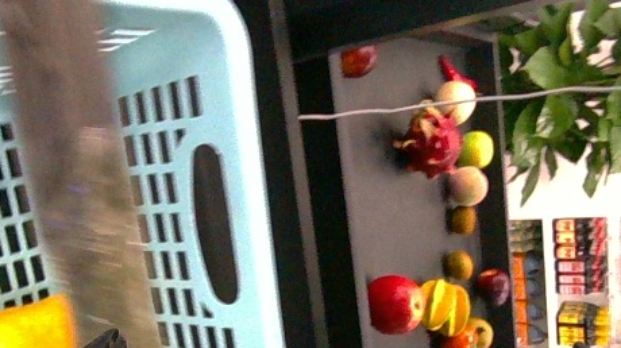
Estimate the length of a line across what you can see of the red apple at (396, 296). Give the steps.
Actual span ≈ 9.4 cm
Opposite edges: (396, 275), (396, 333)
Span in pixels = 333 - 275 = 58 px
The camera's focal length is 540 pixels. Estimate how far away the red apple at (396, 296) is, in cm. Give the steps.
Depth = focal length · actual span / span in pixels = 540 · 9.4 / 58 = 87.5 cm
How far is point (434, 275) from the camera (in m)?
1.125
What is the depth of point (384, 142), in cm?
94.8
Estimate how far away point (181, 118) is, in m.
0.358
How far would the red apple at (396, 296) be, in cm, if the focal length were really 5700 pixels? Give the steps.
Depth = focal length · actual span / span in pixels = 5700 · 9.4 / 58 = 923.8 cm
